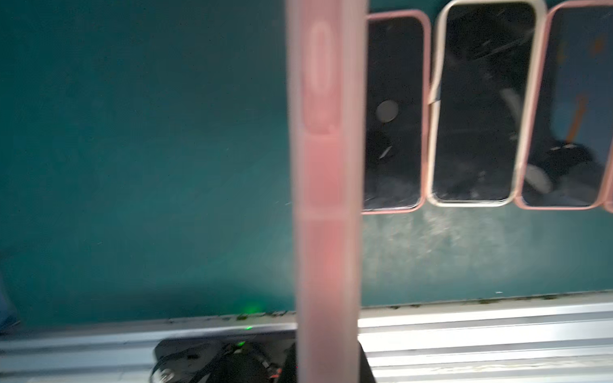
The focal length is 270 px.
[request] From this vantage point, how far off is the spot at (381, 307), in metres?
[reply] Its depth is about 0.280 m.
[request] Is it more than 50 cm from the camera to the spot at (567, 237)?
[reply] No.
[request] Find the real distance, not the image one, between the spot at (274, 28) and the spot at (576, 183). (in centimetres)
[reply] I get 28.8 cm.
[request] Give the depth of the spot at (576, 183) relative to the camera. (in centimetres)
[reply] That's 21.5 cm.
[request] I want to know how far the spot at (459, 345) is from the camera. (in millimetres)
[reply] Roughly 274 mm.
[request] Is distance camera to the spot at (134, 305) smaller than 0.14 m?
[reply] No.
